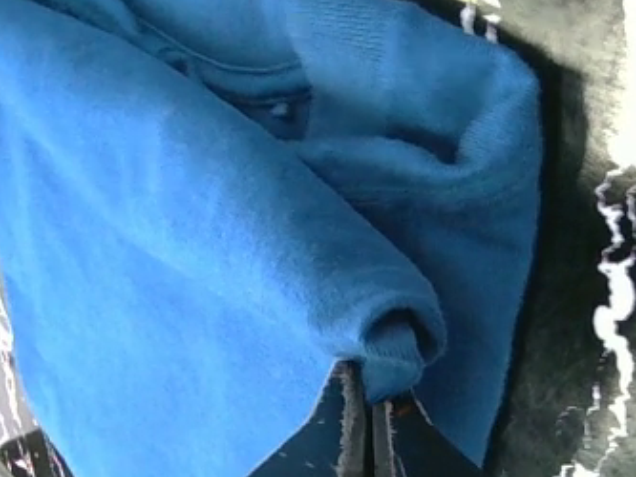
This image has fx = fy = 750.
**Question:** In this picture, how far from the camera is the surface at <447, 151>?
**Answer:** 15.3 centimetres.

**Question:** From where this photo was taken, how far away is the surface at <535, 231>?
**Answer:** 14.8 centimetres.

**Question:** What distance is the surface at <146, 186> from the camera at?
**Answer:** 18.1 centimetres.

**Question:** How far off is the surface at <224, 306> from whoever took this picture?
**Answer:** 19.3 centimetres.

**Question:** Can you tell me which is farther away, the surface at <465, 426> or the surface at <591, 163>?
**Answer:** The surface at <465, 426>.

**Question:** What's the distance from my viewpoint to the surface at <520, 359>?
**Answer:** 16.0 centimetres.

